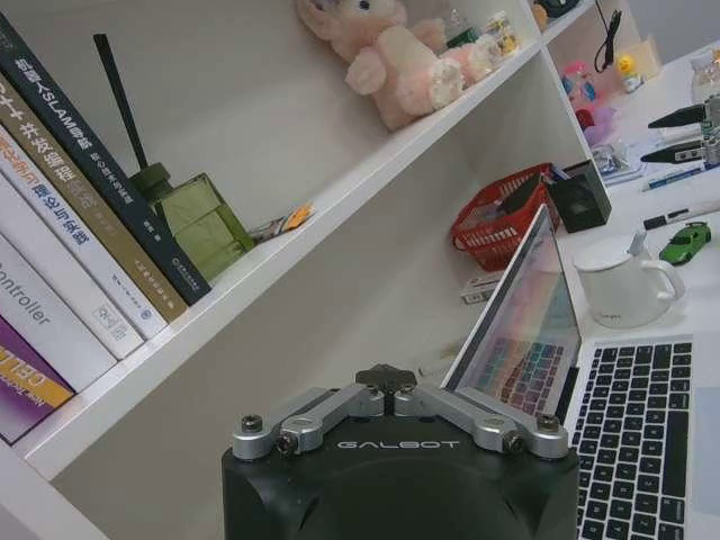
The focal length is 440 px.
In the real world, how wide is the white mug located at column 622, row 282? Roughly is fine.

0.10 m

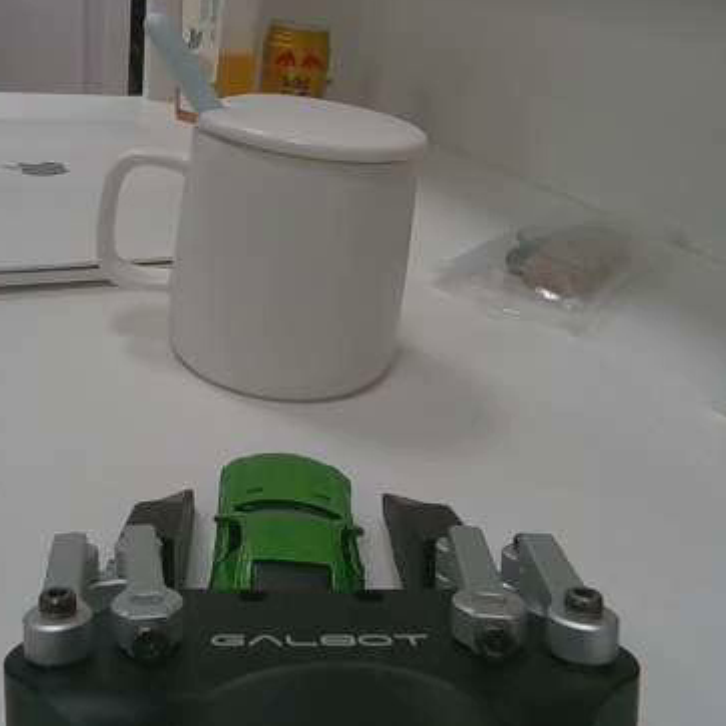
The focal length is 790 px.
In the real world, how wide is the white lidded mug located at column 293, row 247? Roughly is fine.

0.12 m

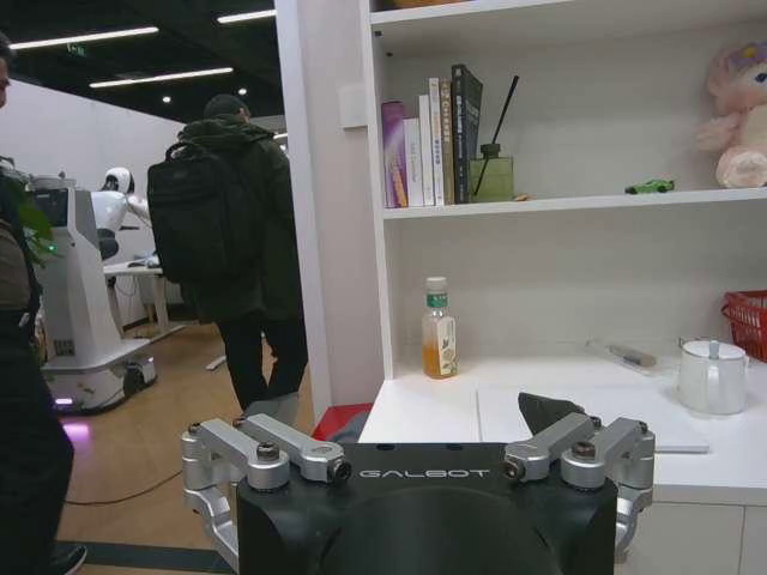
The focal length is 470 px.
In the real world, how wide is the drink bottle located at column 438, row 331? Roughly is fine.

0.07 m

